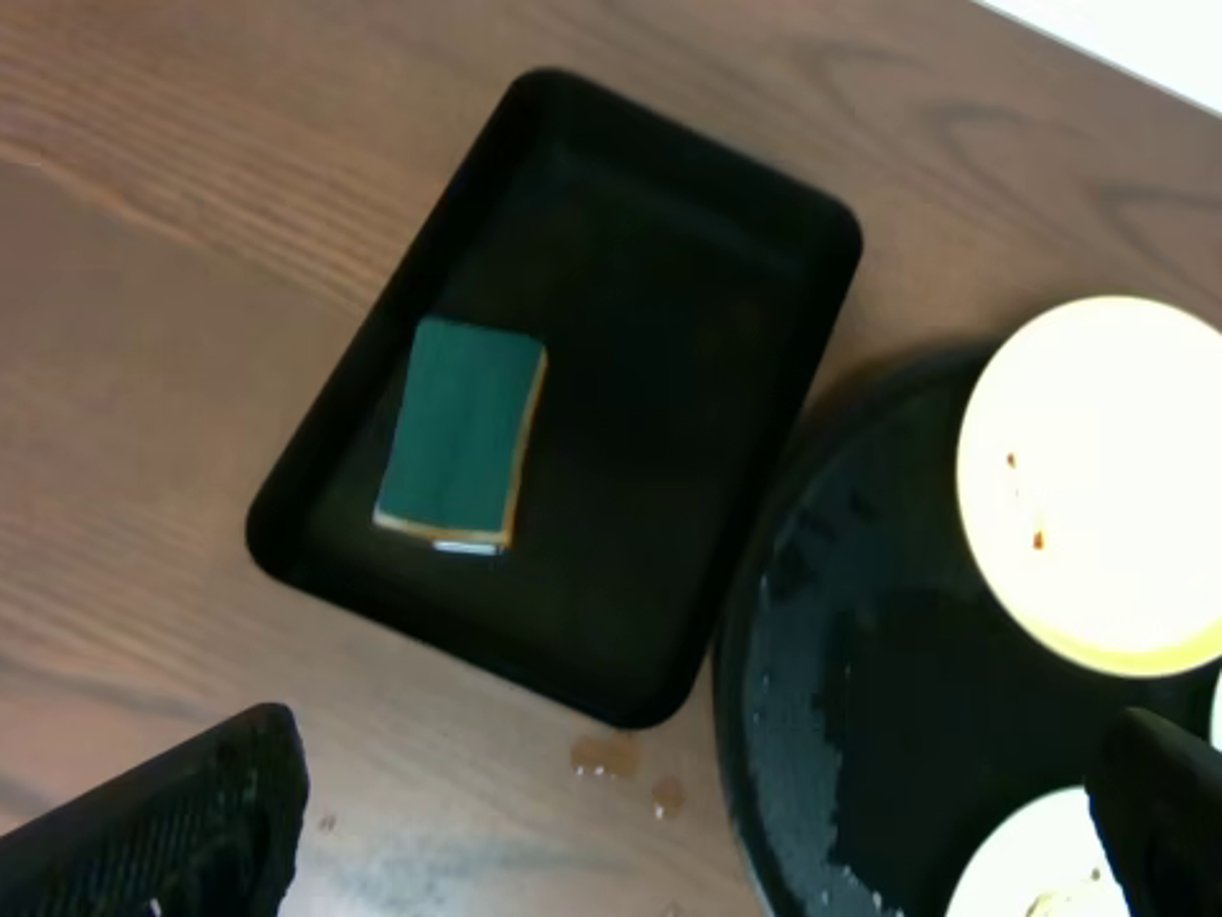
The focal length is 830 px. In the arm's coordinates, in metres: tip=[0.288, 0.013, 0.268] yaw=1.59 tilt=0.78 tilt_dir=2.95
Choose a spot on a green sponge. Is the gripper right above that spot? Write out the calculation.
Green sponge: at (459, 434)
Where the gripper would land: (564, 723)
Error right in the picture ≈ -0.052 m
Error up in the picture ≈ 0.115 m
Picture right, in the arm's axes = (cos(yaw), sin(yaw)) = (cos(1.59), sin(1.59)) = (-0.019, 1.000)
Picture up, in the arm's axes = (-sin(yaw), cos(yaw)) = (-1.000, -0.019)
Move = error right · picture right + error up · picture up = -0.052 · (-0.019, 1.000) + 0.115 · (-1.000, -0.019) = (-0.114, -0.054) m
New position = tip + move = (0.288, 0.013) + (-0.114, -0.054) = (0.174, -0.041) m
Length of the move = √((-0.114)² + (-0.054)²) = 0.126 m
Lined up (within 0.02 m)? 0.126 ≥ 0.02, so no
